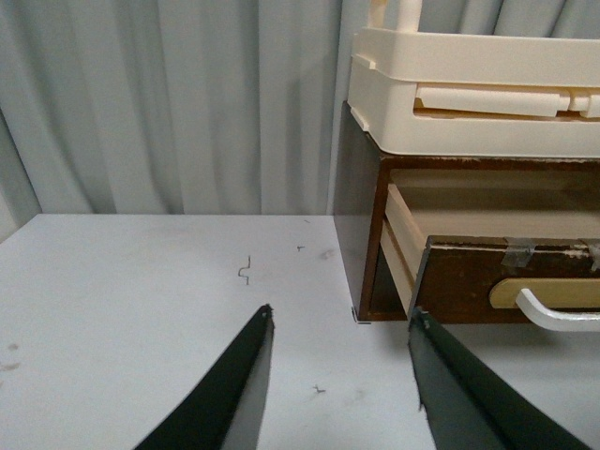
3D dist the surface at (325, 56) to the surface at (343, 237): 270 millimetres.
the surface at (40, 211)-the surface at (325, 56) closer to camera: The surface at (325, 56).
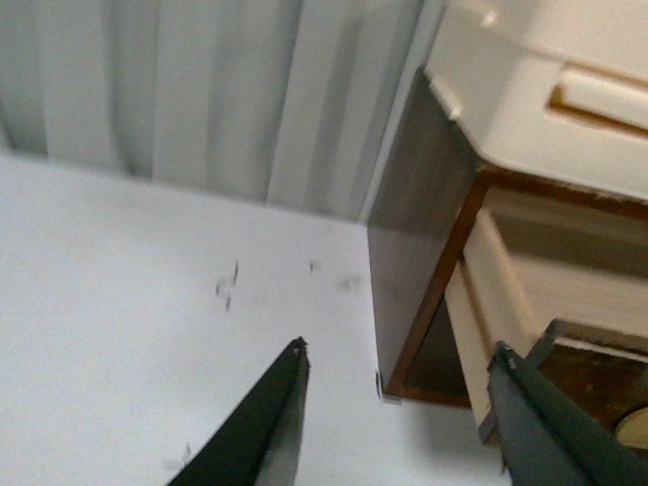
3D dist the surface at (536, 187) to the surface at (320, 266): 303 millimetres.
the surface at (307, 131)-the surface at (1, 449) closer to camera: The surface at (1, 449).
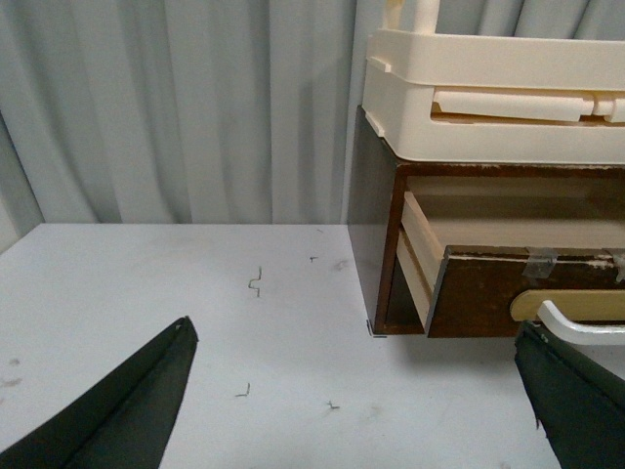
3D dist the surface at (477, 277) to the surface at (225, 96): 463 millimetres.
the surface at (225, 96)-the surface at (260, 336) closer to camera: The surface at (260, 336).
